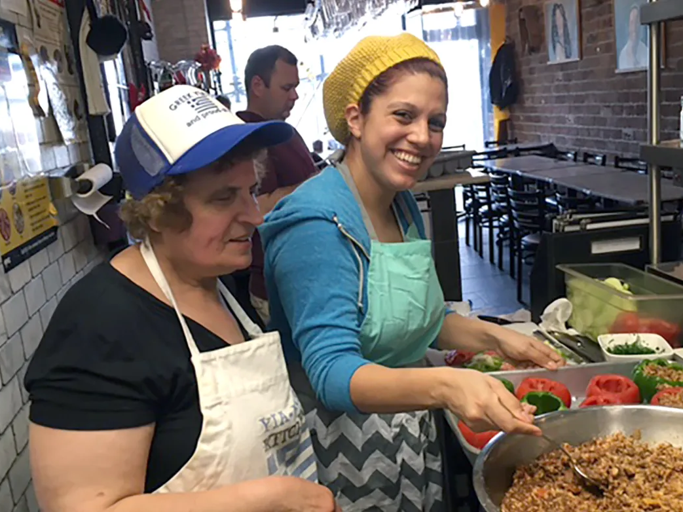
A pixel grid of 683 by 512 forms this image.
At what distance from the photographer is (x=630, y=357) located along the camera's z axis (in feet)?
6.06

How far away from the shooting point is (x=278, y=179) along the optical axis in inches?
119

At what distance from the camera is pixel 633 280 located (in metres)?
2.21

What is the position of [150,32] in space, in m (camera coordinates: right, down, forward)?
(-1.40, -1.64, 4.95)

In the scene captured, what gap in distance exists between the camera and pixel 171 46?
7.23 m

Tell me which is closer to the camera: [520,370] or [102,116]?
[520,370]

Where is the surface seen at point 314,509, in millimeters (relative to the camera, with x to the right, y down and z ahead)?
(-47, 442, 1182)

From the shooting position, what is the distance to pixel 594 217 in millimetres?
2456

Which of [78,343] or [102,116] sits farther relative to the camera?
[102,116]

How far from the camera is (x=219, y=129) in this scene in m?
1.17

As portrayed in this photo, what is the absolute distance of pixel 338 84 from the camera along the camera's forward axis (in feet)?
5.26

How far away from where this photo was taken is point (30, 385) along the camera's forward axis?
1040mm

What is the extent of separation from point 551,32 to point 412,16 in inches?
62.5

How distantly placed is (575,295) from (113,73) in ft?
9.84

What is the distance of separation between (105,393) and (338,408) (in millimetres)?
506

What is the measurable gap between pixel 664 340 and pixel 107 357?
62.3 inches

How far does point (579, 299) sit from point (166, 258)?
146 centimetres

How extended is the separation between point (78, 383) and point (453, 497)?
1223mm

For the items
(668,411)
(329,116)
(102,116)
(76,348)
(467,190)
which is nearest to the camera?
(76,348)

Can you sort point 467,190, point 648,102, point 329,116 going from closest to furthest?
point 329,116 < point 648,102 < point 467,190

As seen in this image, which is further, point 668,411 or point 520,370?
point 520,370

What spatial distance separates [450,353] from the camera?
210cm

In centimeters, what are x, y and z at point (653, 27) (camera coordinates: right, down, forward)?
(97, -71, 211)
